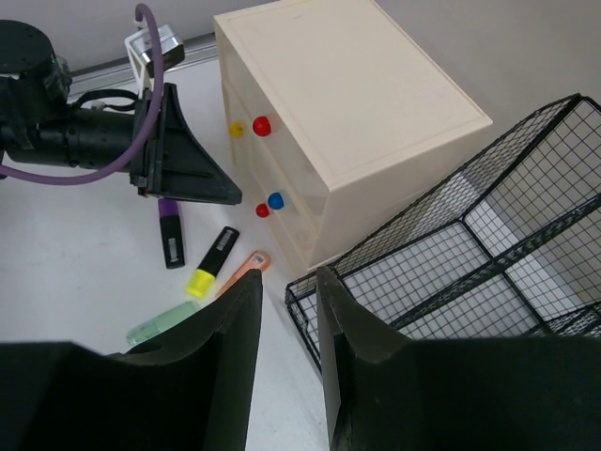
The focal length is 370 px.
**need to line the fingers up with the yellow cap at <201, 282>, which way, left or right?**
left

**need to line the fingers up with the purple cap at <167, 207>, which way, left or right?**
left

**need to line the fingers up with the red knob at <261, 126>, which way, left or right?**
left

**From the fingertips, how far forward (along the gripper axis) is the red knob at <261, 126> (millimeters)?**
213

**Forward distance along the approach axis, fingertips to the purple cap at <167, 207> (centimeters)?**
27

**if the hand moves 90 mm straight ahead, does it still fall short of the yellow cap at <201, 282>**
Yep

